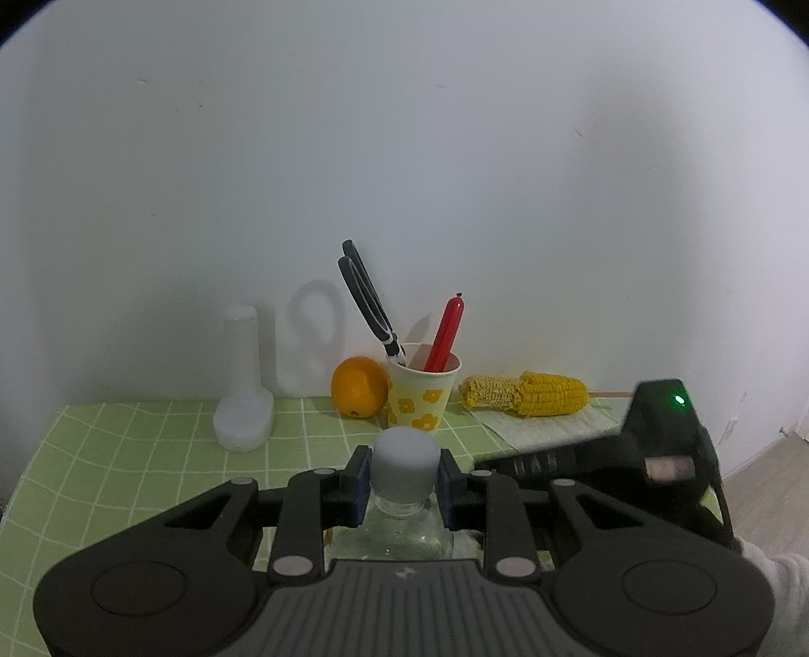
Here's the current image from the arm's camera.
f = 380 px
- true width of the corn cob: 51 millimeters
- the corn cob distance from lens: 414 millimeters
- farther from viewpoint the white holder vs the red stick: the red stick
